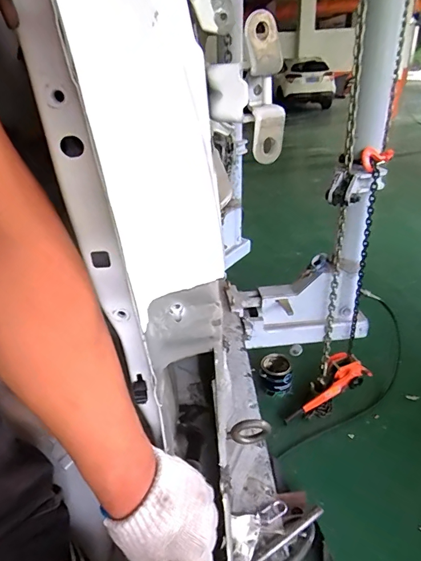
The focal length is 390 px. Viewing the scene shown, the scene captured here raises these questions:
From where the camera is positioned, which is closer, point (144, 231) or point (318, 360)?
point (144, 231)

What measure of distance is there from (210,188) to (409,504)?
5.260ft

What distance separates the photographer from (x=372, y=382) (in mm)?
1913

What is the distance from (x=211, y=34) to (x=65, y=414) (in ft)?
1.11

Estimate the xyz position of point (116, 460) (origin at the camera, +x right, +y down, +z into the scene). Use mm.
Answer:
(-78, 150, 325)

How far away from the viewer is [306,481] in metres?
1.53

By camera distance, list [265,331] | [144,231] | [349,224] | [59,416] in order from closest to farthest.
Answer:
[59,416]
[144,231]
[349,224]
[265,331]

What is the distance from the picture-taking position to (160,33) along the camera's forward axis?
0.28m

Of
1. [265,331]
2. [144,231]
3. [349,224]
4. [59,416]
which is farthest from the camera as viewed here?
[265,331]

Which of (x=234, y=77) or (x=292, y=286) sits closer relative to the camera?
(x=234, y=77)

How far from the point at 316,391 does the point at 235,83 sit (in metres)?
1.81

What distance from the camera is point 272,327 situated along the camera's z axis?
5.809 ft

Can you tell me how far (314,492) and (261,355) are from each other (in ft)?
2.29

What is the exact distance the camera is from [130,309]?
0.36 meters

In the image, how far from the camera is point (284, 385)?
192.0cm

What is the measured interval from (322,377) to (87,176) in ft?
5.97

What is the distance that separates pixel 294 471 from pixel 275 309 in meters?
0.68

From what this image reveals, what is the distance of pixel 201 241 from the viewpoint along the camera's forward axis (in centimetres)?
36.9

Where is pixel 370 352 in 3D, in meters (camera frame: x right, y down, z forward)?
(0.816, 0.370, 1.980)

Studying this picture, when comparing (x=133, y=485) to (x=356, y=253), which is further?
(x=356, y=253)

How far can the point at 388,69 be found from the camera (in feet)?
5.07

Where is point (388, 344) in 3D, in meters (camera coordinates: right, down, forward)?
(0.888, 0.321, 1.934)

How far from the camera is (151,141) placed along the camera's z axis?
33.5 centimetres
